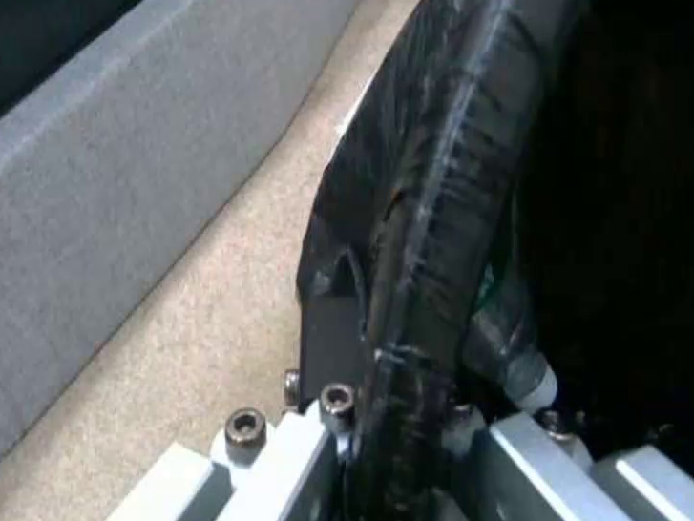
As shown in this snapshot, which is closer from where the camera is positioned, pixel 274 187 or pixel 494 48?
pixel 494 48

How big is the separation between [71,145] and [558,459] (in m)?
0.399

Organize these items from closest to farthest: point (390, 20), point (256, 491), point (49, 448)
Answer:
1. point (256, 491)
2. point (49, 448)
3. point (390, 20)

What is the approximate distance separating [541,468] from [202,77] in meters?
0.459

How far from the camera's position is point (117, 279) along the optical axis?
1.434 feet

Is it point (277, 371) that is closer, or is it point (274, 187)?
point (277, 371)

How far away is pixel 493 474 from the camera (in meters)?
0.095

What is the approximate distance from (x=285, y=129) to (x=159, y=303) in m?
0.240

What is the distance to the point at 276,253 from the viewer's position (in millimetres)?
487

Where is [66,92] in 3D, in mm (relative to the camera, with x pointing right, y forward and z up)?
(-228, 366, 103)

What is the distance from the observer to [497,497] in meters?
0.095

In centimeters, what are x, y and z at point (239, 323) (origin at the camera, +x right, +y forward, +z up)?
(-10.4, 44.0, -4.5)

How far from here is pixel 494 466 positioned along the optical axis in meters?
0.095

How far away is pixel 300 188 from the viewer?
0.544 meters

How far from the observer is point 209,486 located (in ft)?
0.282

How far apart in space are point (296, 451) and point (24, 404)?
0.406 metres

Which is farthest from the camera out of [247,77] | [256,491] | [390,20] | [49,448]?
[390,20]

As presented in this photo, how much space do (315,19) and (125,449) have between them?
1.546 feet

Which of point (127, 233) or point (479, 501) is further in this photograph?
point (127, 233)

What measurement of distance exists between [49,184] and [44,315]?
8.6cm

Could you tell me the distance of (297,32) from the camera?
1.965ft

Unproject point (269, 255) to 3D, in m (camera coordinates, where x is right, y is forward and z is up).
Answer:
(-0.082, 0.486, 0.004)

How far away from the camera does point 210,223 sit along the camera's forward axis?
526mm
